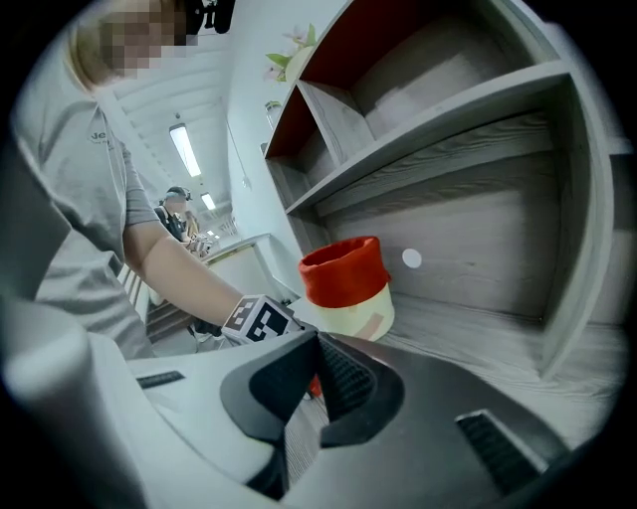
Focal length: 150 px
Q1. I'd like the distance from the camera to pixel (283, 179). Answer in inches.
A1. 19.1 inches

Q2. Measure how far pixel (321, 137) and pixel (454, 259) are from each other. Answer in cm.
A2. 46.1 centimeters

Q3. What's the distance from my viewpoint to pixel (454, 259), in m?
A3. 0.233 meters

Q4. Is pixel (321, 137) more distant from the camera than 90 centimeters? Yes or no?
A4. no

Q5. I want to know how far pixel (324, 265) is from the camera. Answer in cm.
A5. 25.0 centimeters

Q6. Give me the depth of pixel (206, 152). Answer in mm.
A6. 1896 millimeters

